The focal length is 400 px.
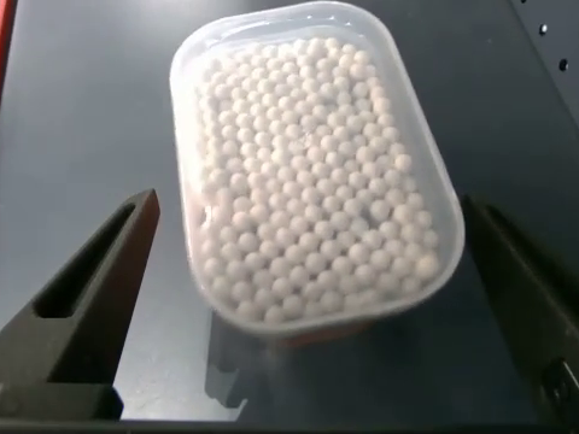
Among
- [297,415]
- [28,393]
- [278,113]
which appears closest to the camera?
[28,393]

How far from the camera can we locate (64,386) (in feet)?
0.20

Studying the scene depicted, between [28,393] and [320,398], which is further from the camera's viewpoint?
[320,398]

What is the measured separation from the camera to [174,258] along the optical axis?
166 mm

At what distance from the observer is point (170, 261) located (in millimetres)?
166

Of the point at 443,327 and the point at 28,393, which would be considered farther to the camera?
the point at 443,327

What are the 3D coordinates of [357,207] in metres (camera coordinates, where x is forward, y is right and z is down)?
(0.093, 0.016, -0.002)

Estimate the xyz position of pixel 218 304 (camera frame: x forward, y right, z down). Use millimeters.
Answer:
(88, -16, 20)

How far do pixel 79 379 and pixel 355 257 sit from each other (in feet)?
0.20

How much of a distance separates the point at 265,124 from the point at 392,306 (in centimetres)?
5.5

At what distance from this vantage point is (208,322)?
0.511ft

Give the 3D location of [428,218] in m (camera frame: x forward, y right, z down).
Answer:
(0.092, 0.032, 0.000)

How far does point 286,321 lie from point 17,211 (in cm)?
15.6

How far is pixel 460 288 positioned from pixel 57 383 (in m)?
0.15

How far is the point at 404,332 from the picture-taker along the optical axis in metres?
0.16

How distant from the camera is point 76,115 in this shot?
0.20 meters

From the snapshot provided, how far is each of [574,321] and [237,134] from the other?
0.08 metres

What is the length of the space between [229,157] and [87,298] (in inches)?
1.83

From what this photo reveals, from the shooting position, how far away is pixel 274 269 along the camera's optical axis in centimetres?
9.0

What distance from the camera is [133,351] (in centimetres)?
15.2

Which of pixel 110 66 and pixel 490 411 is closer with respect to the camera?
pixel 490 411

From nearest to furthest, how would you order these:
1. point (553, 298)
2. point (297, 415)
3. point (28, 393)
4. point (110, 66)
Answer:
point (28, 393) < point (553, 298) < point (297, 415) < point (110, 66)

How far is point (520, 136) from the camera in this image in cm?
19.1
